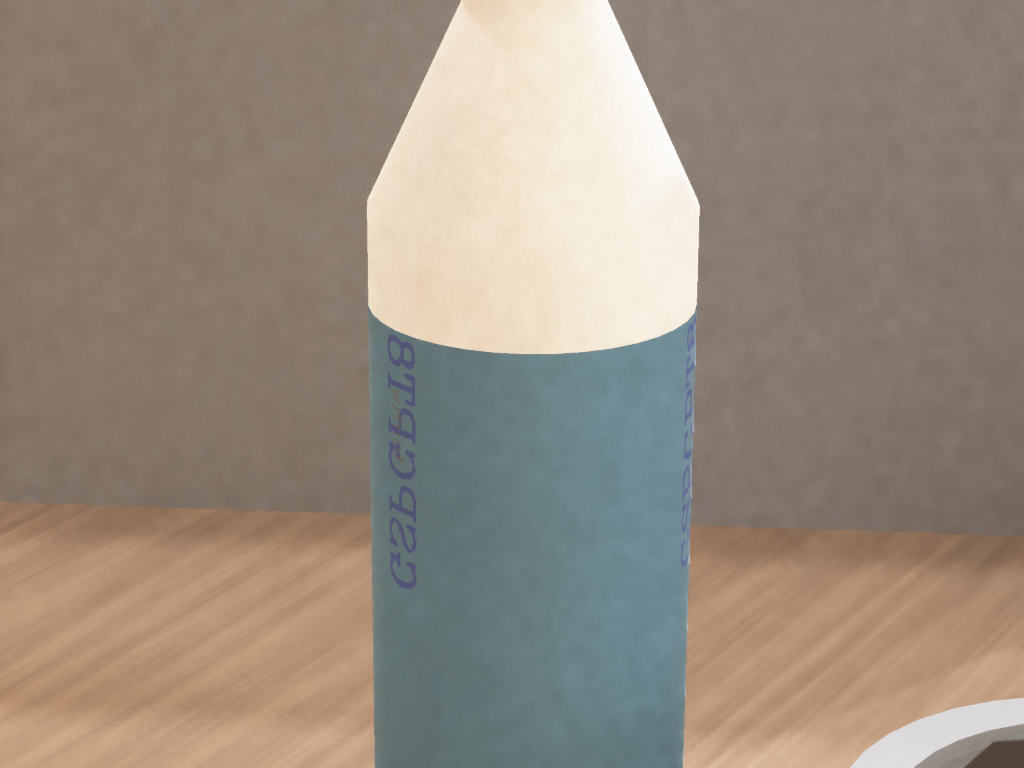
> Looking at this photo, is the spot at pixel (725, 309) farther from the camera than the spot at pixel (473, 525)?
Yes
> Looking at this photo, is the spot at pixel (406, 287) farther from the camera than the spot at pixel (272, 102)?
No
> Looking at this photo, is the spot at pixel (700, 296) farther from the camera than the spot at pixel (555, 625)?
Yes
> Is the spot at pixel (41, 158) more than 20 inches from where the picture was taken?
Yes
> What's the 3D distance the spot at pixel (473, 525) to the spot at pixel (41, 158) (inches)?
9.0
